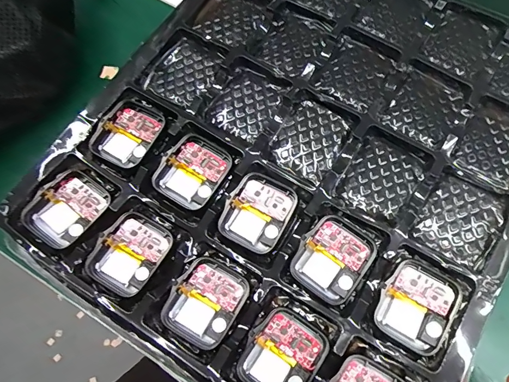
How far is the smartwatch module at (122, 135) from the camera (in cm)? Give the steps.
Edges: (146, 105), (111, 163)
Actual size ≈ 4.3 cm
Size in pixels = √((146 - 111)² + (163 - 105)²) = 68 px
Focal length ≈ 360 px
Distance from the camera = focal length × actual size / size in pixels = 360 × 4.3 / 68 = 22.8 cm
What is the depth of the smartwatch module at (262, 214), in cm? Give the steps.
Edges: (272, 183), (240, 245)
Actual size ≈ 4.1 cm
Size in pixels = √((272 - 240)² + (245 - 183)²) = 70 px
Distance from the camera = focal length × actual size / size in pixels = 360 × 4.1 / 70 = 21.1 cm
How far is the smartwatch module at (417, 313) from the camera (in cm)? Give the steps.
Edges: (383, 288), (448, 326)
Actual size ≈ 4.0 cm
Size in pixels = √((448 - 383)² + (326 - 288)²) = 75 px
Distance from the camera = focal length × actual size / size in pixels = 360 × 4.0 / 75 = 19.2 cm
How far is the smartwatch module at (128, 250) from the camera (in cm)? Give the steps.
Edges: (150, 221), (104, 287)
Actual size ≈ 4.5 cm
Size in pixels = √((150 - 104)² + (287 - 221)²) = 80 px
Distance from the camera = focal length × actual size / size in pixels = 360 × 4.5 / 80 = 20.2 cm
